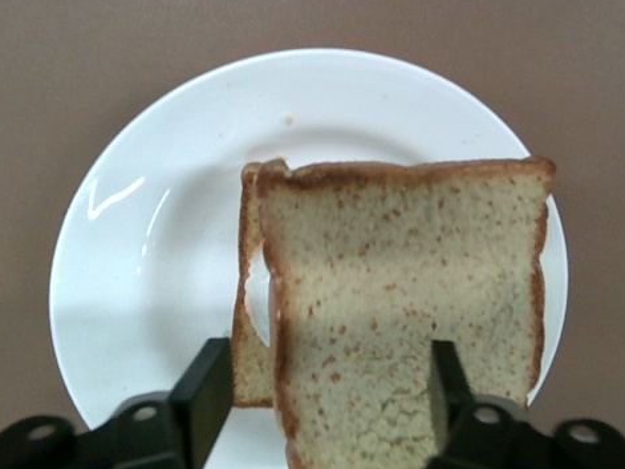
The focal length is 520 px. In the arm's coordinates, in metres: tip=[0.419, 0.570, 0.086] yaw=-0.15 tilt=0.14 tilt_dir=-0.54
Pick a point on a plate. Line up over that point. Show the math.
Plate: pixel (145, 263)
Where the gripper would land: (326, 311)
Gap right in the picture: about -0.079 m
Gap up in the picture: about 0.011 m
Picture right, in the arm's axes = (cos(yaw), sin(yaw)) = (cos(-0.15), sin(-0.15)) = (0.989, -0.149)
Picture up, in the arm's axes = (-sin(yaw), cos(yaw)) = (0.149, 0.989)
Move = gap right * picture right + gap up * picture up = -0.079 * (0.989, -0.149) + 0.011 * (0.149, 0.989) = (-0.076, 0.023) m
New position = tip + move = (0.419, 0.570) + (-0.076, 0.023) = (0.343, 0.593) m
Distance to move = sqrt((-0.076)^2 + 0.023^2) = 0.079 m
Lined up before the move (within 0.02 m)? 0.079 >= 0.02, so no
